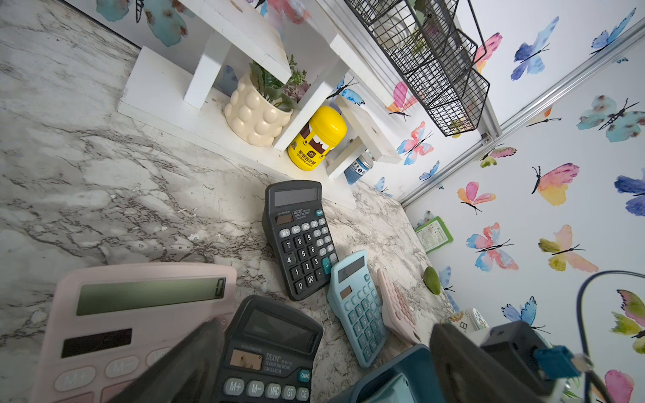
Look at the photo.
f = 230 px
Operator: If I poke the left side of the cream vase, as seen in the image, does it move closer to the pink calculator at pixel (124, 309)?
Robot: no
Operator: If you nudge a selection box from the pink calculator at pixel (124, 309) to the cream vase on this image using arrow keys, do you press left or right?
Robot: right
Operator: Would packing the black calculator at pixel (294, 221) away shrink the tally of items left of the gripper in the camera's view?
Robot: yes
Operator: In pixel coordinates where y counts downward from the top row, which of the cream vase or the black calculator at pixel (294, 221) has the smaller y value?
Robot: the cream vase
